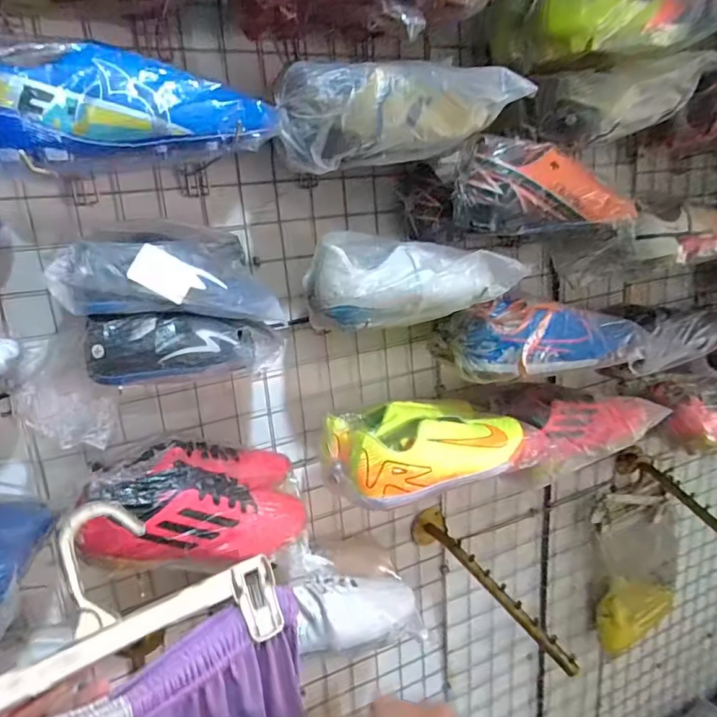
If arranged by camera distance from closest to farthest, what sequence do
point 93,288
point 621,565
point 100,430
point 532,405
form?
1. point 93,288
2. point 100,430
3. point 532,405
4. point 621,565

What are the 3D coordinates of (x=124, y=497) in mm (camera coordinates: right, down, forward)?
(-237, 139, 484)

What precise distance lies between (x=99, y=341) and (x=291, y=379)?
1.021ft

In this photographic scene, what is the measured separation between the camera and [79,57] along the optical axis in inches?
15.65

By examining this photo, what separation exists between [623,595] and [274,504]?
94.9cm

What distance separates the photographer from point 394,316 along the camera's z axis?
58.2 centimetres

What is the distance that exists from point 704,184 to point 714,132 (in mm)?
295

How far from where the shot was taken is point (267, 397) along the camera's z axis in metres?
0.71

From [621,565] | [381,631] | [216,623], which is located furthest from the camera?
[621,565]

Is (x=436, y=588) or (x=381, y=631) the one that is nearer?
(x=381, y=631)

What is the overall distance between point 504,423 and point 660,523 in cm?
71.3

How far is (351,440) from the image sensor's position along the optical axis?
610 millimetres

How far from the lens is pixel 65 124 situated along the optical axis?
39.7cm

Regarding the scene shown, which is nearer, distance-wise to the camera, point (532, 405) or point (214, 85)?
point (214, 85)

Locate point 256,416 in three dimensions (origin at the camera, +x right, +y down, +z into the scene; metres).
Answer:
(-0.151, 0.083, 0.710)

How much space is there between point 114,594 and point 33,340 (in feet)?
1.21

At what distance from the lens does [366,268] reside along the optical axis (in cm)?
56.0

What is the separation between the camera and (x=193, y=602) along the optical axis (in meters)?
0.39

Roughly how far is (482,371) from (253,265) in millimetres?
334

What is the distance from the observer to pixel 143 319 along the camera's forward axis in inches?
18.09

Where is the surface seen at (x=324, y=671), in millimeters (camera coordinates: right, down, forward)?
(-63, 542, 876)

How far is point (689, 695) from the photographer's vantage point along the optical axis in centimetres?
145.3

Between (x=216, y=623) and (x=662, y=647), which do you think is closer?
(x=216, y=623)
